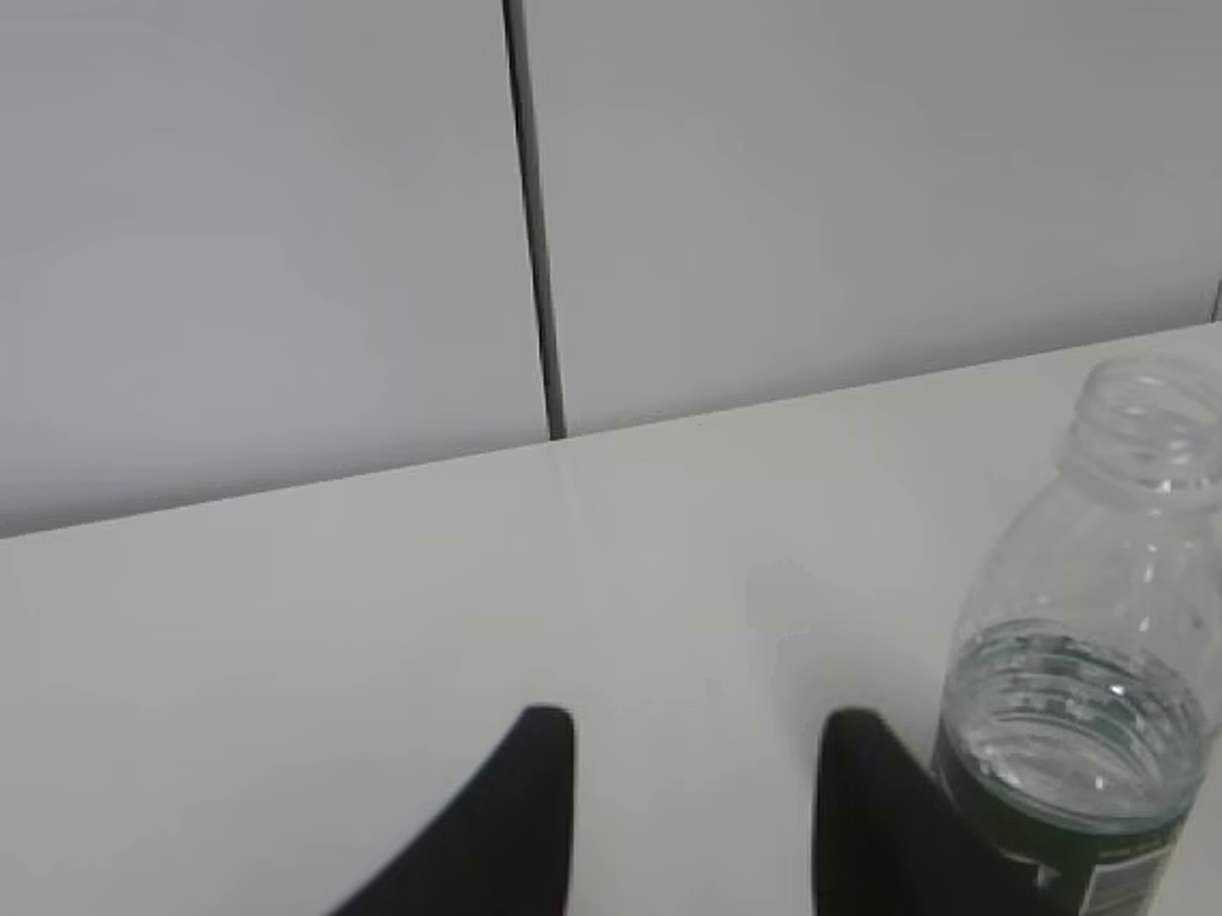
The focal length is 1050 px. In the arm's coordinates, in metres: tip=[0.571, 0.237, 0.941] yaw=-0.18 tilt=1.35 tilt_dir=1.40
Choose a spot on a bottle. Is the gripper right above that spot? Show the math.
Bottle: pixel (1096, 666)
Where the gripper would land: below the picture
Gap right in the picture ≈ 0.081 m
Gap up in the picture ≈ 0.082 m
Picture right, in the arm's axes = (cos(yaw), sin(yaw)) = (cos(-0.18), sin(-0.18)) = (0.984, -0.179)
Picture up, in the arm's axes = (-sin(yaw), cos(yaw)) = (0.179, 0.984)
Move = gap right · picture right + gap up · picture up = 0.081 · (0.984, -0.179) + 0.082 · (0.179, 0.984) = (0.094, 0.066) m
Goal = tip + move = (0.571, 0.237) + (0.094, 0.066) = (0.665, 0.303) m
Distance to move = √(0.094² + 0.066²) = 0.115 m
Lined up (within 0.02 m)? 0.115 ≥ 0.02, so no
